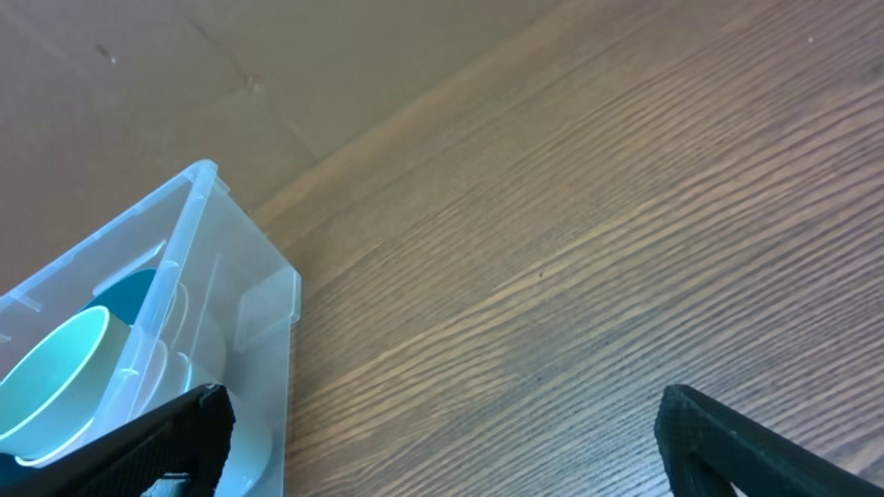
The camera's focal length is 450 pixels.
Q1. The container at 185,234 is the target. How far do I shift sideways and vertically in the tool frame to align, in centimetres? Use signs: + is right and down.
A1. -16.1, 3.9

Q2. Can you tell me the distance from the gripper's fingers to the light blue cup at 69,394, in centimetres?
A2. 20.7

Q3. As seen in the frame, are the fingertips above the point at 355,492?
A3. yes

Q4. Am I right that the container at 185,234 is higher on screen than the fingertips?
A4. yes

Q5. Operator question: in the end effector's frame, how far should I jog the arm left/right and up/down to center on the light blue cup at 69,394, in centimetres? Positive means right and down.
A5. -17.2, 7.7

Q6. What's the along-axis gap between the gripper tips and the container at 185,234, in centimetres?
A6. 18.8

